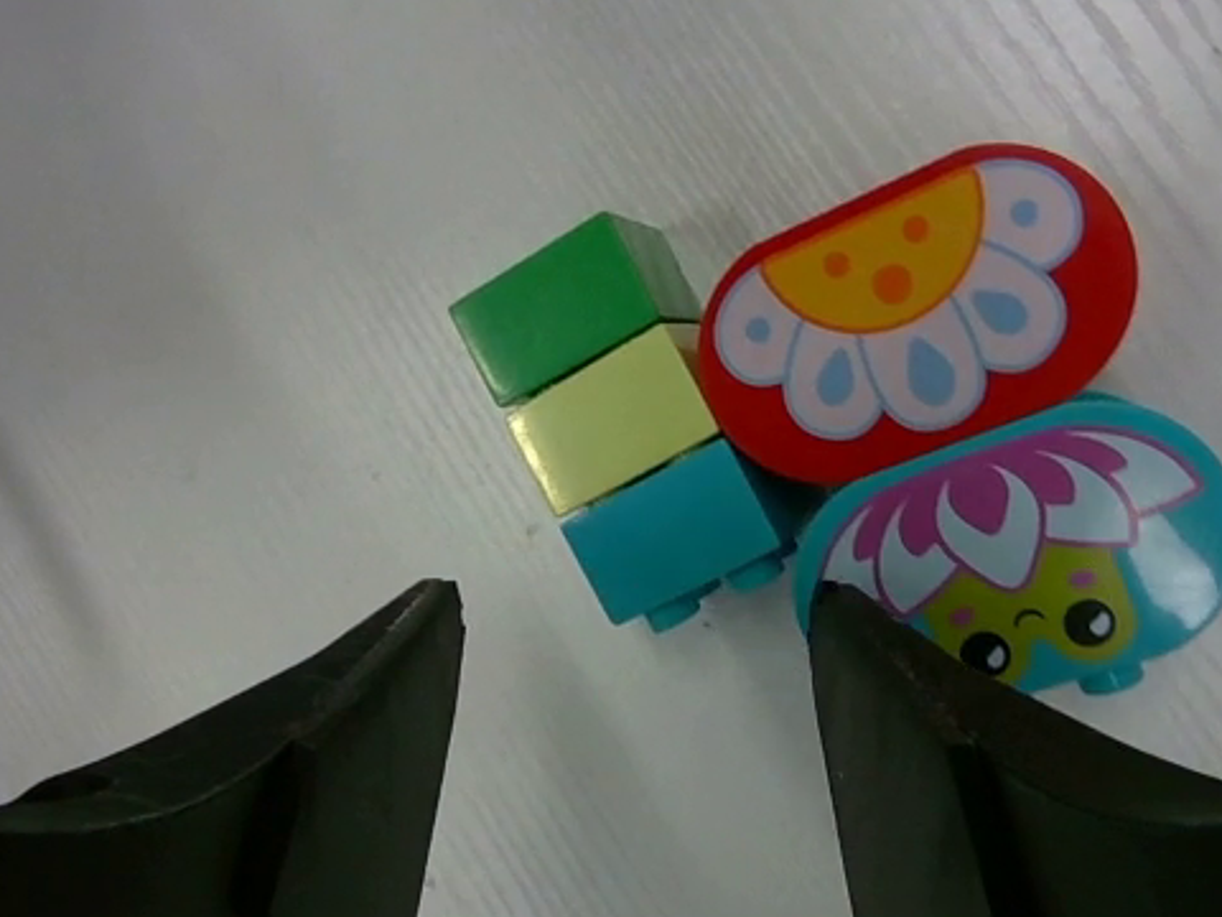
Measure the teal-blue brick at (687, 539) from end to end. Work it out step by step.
Physical span ≈ 3.3 cm
Endpoints: (593, 590), (775, 492)
Apparent span = √((775 - 593)² + (590 - 492)²) = 207 px
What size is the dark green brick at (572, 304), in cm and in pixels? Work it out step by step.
Physical span ≈ 3.9 cm
Endpoints: (471, 355), (671, 255)
Apparent span = √((671 - 471)² + (355 - 255)²) = 224 px
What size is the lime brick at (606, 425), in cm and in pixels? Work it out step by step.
Physical span ≈ 3.1 cm
Endpoints: (532, 468), (693, 375)
Apparent span = √((693 - 532)² + (468 - 375)²) = 186 px
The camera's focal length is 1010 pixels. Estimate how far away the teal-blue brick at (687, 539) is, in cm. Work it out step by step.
Depth = focal length × physical span / apparent span = 1010 × 3.3 / 207 = 16.1 cm
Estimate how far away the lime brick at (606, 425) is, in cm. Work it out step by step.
Depth = focal length × physical span / apparent span = 1010 × 3.1 / 186 = 16.8 cm
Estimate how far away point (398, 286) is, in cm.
20.2
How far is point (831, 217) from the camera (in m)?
0.145
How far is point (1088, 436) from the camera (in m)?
0.138
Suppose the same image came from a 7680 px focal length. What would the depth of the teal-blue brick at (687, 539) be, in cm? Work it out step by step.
Depth = focal length × physical span / apparent span = 7680 × 3.3 / 207 = 122.4 cm
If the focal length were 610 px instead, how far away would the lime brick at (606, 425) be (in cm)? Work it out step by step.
Depth = focal length × physical span / apparent span = 610 × 3.1 / 186 = 10.2 cm
